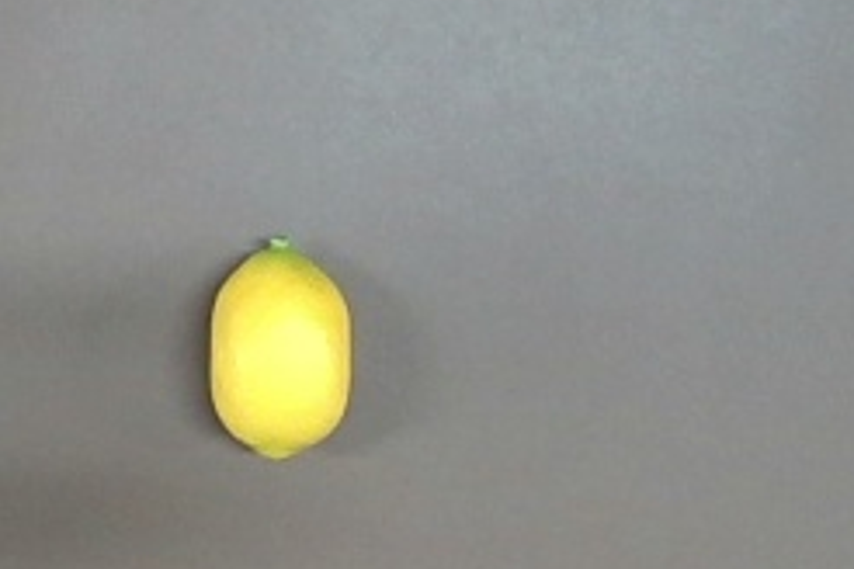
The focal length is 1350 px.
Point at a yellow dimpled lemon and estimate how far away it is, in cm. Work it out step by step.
Position in the image: (282, 313)
Opposite edges: (279, 241), (279, 456)
Apparent size = 456 - 241 = 215 px
Real size ~ 9.1 cm
Depth = focal length * real size / apparent size = 1350 * 9.1 / 215 = 57.1 cm
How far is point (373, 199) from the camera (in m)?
0.60
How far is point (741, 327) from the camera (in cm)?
60.6
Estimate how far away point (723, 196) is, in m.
0.60
